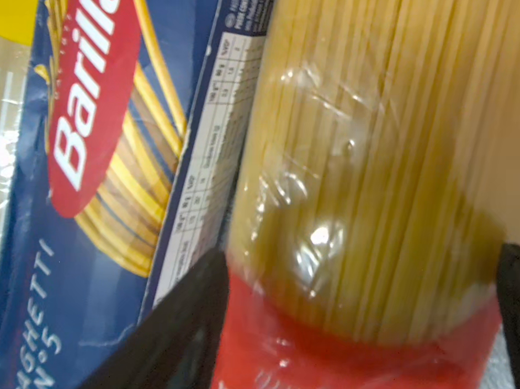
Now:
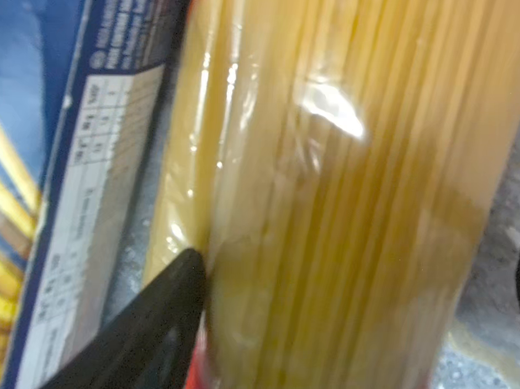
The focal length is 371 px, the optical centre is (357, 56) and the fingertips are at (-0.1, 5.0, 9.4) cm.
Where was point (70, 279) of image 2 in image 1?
[199, 200]
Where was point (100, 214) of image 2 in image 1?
[222, 149]
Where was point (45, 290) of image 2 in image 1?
[183, 204]
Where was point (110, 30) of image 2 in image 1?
out of view
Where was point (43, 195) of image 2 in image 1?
[188, 123]
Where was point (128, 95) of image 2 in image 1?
[247, 52]
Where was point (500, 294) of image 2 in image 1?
out of view
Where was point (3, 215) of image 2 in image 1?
[162, 136]
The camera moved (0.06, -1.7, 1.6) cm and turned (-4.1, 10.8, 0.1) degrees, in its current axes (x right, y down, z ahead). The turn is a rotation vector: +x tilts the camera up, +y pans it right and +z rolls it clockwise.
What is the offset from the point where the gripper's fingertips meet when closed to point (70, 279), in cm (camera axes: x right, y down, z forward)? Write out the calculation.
Match in image 1: (199, 200)
Lens distortion: small
Without the rotation = (199, 200) rotated by (4.1, -10.8, -0.1) degrees = (114, 184)
Parallax in y = 184 − 279 = -95 px
Pixels from centre = 184 − 56 = 128 px
Depth = (focal length × move down − pixels from centre × move ahead) ÷ parallax = (371 × (-1.7) − 128 × 1.6) ÷ (-95) = (-630.7 − 204.8) ÷ (-95) = -835.5 ÷ (-95) = 8.8 cm
Right of the camera ≈ -6.8 cm
Down from the camera ≈ 5.0 cm
From the fingertips = (right, down, depth) − fingertips = (-6.8, 5.0, 8.8) − (-0.1, 5.0, 9.4) = (-6.7, 0.0, -0.6) cm
Between the fingers? no
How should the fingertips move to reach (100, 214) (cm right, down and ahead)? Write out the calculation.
Match in image 1: (222, 149)
Lens distortion: small
Without the rotation = (222, 149) rotated by (4.1, -10.8, -0.1) degrees = (139, 129)
Parallax in y = 129 − 214 = -85 px
Pixels from centre = 129 − 56 = 73 px
Depth = (focal length × move down − pixels from centre × move ahead) ÷ parallax = (371 × (-1.7) − 73 × 1.6) ÷ (-85) = (-630.7 − 116.8) ÷ (-85) = -747.5 ÷ (-85) = 8.8 cm
Right of the camera ≈ -6.1 cm
Down from the camera ≈ 3.5 cm
From the fingertips = (right, down, depth) − fingertips = (-6.1, 3.5, 8.8) − (-0.1, 5.0, 9.4) = (-6.0, -1.5, -0.6) cm
Between the fingers? no
